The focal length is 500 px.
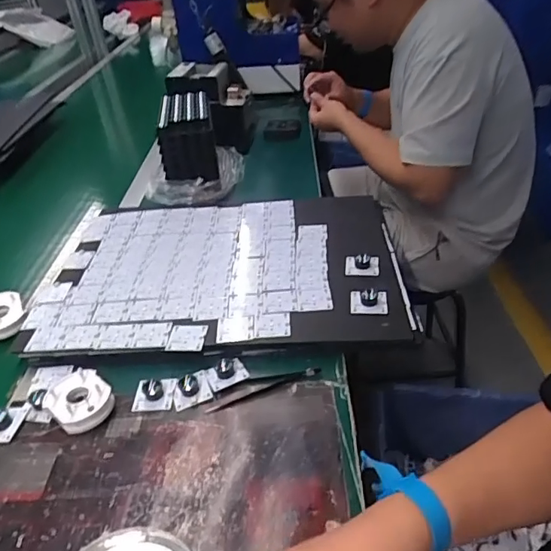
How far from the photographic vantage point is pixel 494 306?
1.373 metres

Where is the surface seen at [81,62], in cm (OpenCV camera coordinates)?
(-92.5, -101.5, 236.5)

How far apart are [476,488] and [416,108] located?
0.694 meters

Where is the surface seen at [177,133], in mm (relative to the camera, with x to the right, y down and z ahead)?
(-172, -248, 866)

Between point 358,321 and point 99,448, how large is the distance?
12.53 inches

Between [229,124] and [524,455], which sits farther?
[229,124]

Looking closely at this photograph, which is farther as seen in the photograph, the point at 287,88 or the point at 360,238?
the point at 287,88

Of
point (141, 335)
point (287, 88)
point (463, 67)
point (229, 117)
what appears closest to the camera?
point (141, 335)

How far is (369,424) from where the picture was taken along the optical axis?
1315 mm

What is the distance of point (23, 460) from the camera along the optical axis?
19.83 inches

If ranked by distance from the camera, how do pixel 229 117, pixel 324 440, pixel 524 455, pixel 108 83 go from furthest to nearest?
pixel 108 83 → pixel 229 117 → pixel 324 440 → pixel 524 455

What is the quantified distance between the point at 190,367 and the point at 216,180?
0.442 m

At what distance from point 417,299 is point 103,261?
0.753m

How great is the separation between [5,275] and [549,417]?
2.875 ft

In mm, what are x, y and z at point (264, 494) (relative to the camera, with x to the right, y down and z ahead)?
(-10, 202, 455)

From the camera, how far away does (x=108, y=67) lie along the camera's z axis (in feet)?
7.395

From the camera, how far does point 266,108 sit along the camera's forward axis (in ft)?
4.719

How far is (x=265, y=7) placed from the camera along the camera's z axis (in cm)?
247.0

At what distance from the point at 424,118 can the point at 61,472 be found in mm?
776

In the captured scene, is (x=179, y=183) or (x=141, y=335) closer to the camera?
(x=141, y=335)

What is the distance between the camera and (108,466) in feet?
1.613

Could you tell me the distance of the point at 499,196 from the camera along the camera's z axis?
1014mm

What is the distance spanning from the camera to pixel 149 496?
0.461m
